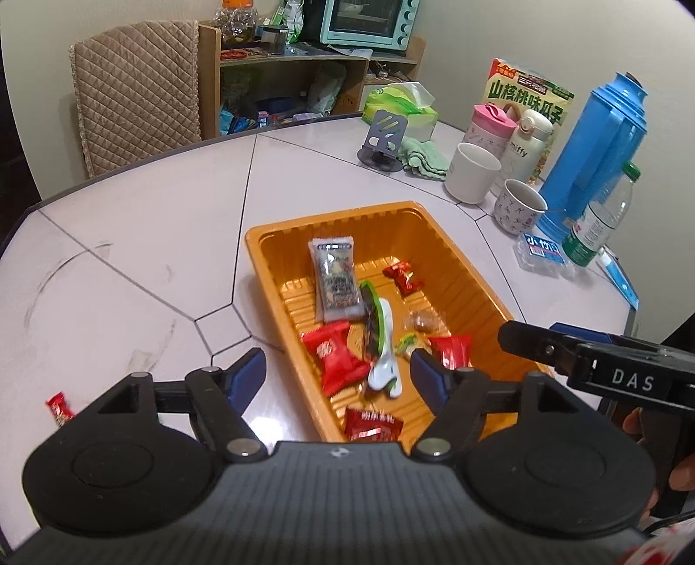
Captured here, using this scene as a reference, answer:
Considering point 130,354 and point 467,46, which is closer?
point 130,354

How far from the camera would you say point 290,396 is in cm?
27.7

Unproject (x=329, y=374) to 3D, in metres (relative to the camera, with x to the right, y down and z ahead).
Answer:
(-0.008, 0.087, 0.272)

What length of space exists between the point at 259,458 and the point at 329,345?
22.8 cm

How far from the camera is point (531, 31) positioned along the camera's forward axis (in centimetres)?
74.4

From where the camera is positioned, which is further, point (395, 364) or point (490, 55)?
point (490, 55)

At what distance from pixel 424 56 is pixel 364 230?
1.247 metres

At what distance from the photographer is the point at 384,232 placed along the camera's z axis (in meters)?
0.380

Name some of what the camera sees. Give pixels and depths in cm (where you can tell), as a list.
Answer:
- white-and-green wrapper (384, 361): 28.4 cm
- padded chair (134, 108): 79.4 cm
- water bottle (601, 218)
- grey packet (335, 277): 32.2 cm
- phone stand (382, 138): 51.6 cm
- small red candy (405, 275): 36.6 cm

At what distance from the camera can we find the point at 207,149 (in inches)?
20.11

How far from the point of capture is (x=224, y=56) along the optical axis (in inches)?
30.53

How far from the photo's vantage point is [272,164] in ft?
1.662

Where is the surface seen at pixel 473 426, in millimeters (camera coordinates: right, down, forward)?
(32, 37, 67)

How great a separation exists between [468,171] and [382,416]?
40.2cm

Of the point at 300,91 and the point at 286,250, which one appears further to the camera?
the point at 300,91

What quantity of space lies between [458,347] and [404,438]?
104 millimetres

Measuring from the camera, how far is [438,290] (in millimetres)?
358

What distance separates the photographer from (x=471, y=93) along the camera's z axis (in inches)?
42.58
